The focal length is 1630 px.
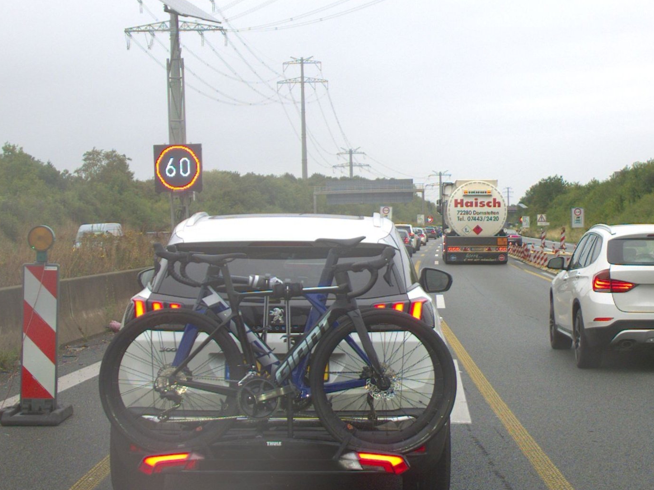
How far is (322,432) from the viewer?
7483 mm

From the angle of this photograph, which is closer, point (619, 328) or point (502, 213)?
point (619, 328)

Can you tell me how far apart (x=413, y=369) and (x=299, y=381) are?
2.91 ft

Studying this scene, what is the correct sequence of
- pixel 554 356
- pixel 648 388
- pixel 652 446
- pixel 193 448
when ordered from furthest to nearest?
pixel 554 356 → pixel 648 388 → pixel 652 446 → pixel 193 448

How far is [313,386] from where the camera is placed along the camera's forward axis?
25.5ft

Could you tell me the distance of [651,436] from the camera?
459 inches

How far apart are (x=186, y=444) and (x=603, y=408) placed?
636 cm

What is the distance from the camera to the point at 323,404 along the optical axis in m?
7.62

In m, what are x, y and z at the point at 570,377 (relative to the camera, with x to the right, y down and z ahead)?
(2.46, 1.33, 16.44)

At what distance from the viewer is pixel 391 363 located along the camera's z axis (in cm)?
811

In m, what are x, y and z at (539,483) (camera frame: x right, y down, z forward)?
(1.26, 1.41, 9.66)

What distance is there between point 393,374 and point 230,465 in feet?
2.94

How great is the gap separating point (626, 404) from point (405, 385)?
22.1 ft

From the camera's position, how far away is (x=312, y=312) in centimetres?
758

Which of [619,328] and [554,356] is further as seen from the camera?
[554,356]

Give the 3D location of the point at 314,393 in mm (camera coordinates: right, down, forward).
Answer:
(-59, 688, 7640)

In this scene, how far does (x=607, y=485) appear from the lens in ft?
31.7

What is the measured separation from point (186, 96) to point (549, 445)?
91.8 ft

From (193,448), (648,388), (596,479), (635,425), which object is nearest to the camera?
(193,448)

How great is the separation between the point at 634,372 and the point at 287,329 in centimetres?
939

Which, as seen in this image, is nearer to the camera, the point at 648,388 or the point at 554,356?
the point at 648,388

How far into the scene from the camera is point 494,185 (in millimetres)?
64486

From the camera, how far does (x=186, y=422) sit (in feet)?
25.7
